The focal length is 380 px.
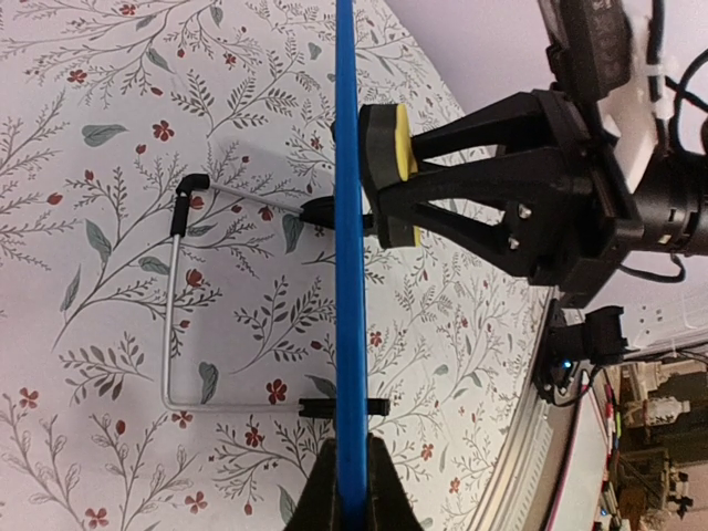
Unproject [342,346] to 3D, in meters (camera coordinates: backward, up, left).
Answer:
(-0.074, -0.017, 0.002)

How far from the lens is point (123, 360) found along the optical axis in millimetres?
183

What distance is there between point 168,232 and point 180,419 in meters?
0.117

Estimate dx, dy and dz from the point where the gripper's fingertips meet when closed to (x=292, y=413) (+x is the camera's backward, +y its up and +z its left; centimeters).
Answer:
(-15.1, -5.4, 4.1)

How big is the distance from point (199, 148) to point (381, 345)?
0.709ft

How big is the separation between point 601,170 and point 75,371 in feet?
0.897

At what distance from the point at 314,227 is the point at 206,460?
0.634ft

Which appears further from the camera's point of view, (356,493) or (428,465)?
(428,465)

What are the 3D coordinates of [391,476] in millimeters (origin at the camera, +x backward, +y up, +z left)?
(-72, -47, -9)

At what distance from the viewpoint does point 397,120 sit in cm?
14.7

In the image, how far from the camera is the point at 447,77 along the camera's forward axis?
0.601m

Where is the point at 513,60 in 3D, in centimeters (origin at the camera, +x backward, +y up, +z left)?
(-52.8, 33.3, -27.1)

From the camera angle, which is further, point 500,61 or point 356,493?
point 500,61

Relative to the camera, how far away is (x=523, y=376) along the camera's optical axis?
47.4cm

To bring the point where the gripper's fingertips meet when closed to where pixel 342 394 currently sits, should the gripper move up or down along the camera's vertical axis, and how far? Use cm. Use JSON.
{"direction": "up", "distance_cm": 2.6}

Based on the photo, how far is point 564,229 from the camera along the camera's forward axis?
13.8 cm

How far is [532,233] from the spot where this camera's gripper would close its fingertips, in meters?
0.111

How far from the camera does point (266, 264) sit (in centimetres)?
26.6

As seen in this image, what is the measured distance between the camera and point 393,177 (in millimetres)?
149

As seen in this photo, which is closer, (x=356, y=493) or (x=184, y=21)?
(x=356, y=493)

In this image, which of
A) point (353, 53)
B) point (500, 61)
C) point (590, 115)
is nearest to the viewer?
point (353, 53)

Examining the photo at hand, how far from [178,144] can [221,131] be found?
40mm

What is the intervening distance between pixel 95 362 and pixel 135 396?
1.18 inches

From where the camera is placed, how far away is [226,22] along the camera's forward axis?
11.84 inches

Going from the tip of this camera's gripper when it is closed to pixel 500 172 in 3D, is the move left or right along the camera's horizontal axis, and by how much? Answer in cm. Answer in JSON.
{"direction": "right", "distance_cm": 5.7}

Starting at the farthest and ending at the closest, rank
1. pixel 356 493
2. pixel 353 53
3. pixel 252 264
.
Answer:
1. pixel 252 264
2. pixel 353 53
3. pixel 356 493

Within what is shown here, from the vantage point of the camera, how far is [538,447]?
46.0 centimetres
